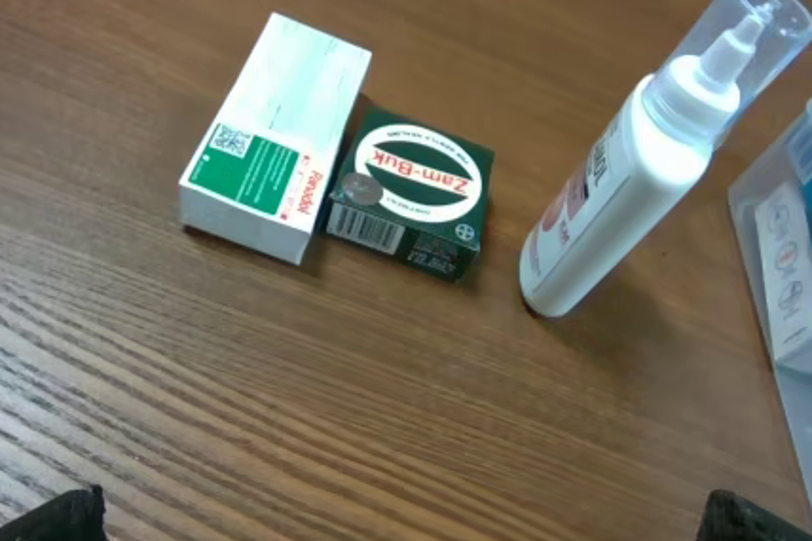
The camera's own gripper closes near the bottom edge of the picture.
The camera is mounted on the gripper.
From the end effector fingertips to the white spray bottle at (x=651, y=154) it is 6 inches.
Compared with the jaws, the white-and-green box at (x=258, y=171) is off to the left.
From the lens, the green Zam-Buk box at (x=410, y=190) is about 10 inches away.
